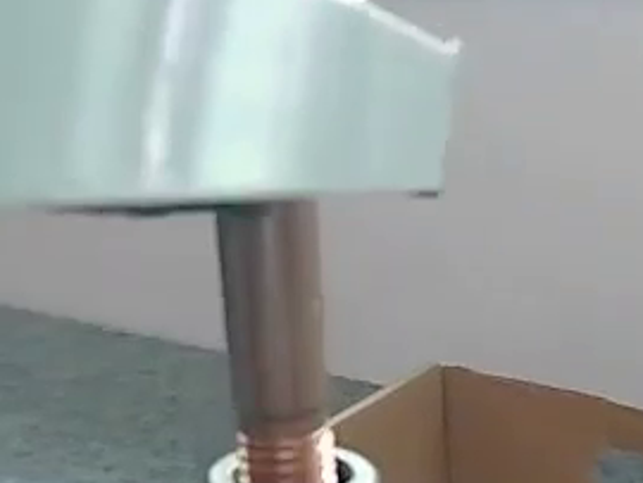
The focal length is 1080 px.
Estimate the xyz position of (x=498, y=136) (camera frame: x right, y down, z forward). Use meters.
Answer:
(0.086, -0.051, 0.523)

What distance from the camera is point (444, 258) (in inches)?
22.00

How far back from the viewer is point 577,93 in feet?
1.621

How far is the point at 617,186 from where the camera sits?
1.617 ft

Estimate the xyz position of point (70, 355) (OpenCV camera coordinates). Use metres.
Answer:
(-0.155, 0.071, 0.682)

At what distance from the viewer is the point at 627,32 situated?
0.473 m

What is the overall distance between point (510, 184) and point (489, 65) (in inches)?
2.27

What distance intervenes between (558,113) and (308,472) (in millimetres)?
413

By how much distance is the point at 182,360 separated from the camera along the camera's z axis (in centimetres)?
66.1

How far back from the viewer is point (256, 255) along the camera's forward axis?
10.7cm

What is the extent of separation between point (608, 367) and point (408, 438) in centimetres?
13.2

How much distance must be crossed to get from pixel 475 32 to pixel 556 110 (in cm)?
5.5

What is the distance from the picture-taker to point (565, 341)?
1.725 ft

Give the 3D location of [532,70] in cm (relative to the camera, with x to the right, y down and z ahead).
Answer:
(9.8, -8.0, 50.4)

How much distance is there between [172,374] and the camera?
63.9 centimetres

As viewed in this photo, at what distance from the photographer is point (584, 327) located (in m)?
0.518
